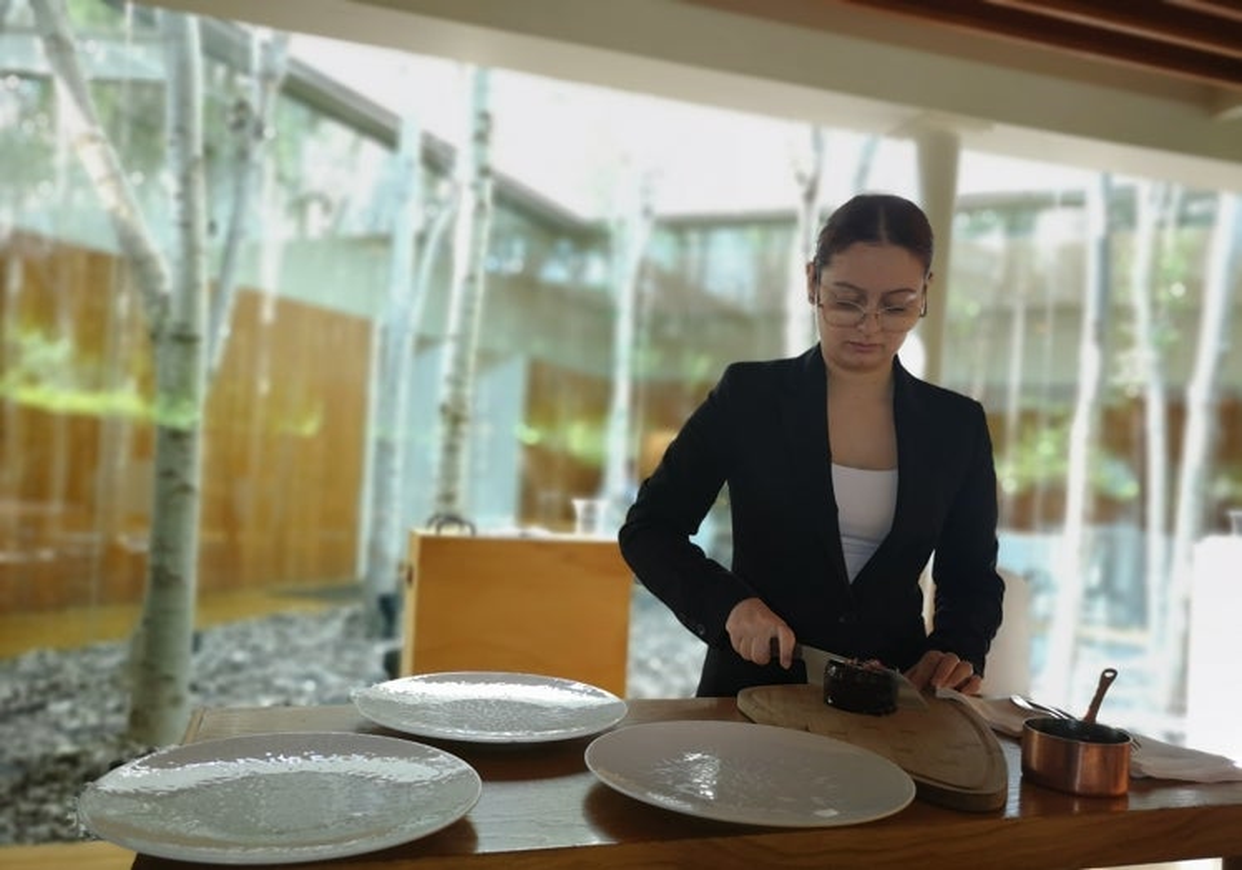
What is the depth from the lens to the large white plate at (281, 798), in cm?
91.3
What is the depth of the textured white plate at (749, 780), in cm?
104.5
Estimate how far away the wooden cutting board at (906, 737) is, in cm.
118.9
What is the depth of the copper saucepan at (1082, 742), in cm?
113.5
